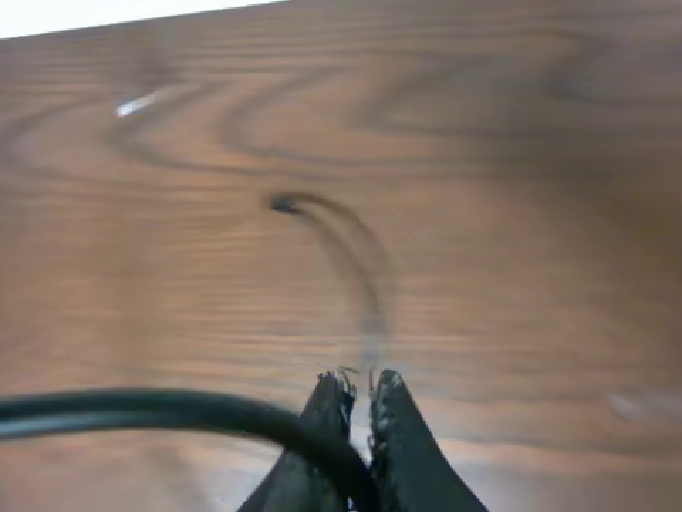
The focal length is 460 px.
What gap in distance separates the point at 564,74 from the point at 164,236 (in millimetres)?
314

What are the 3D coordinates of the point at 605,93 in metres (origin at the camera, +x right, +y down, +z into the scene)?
(0.182, -0.112, 0.309)

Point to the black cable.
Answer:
(118,413)

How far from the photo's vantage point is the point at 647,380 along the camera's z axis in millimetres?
277

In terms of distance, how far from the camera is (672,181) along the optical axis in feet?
0.96

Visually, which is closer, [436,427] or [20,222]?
[436,427]

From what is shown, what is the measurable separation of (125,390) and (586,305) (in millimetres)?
325

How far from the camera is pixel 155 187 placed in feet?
1.19

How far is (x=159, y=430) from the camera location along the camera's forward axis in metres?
0.33

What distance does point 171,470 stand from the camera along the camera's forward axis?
32.5cm

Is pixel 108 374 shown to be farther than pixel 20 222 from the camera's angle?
No

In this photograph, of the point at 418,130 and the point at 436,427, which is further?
the point at 418,130

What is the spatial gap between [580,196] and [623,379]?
4.68 inches

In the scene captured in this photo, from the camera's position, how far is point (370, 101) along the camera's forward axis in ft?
1.11

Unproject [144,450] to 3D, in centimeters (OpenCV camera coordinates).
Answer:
(-14.0, 13.8, 33.1)

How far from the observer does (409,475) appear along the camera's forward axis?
60 millimetres

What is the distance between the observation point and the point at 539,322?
29.5cm

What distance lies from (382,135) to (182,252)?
172mm
